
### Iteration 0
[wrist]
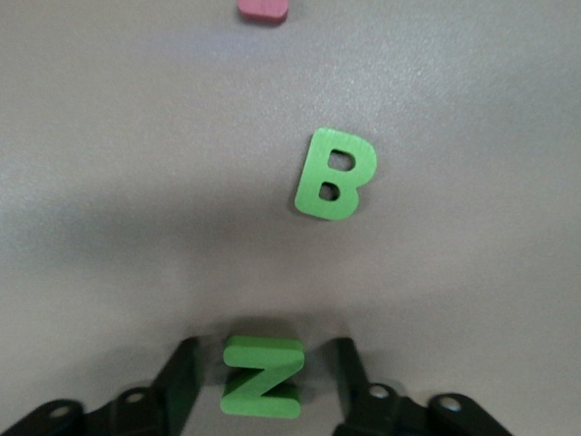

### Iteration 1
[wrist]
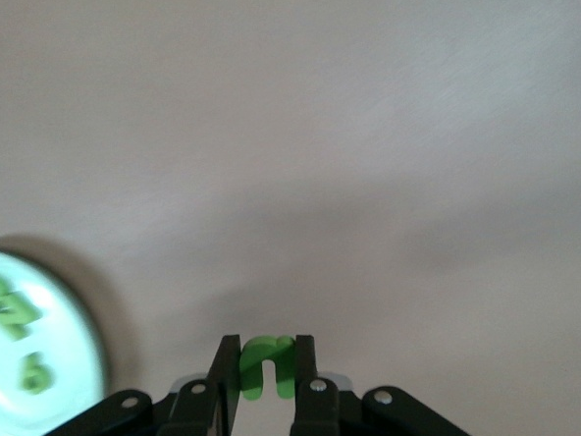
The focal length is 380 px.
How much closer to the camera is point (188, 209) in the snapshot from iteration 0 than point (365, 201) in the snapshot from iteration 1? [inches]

4.4 inches

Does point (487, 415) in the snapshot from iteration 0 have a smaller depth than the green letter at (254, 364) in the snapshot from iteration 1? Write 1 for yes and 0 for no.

1

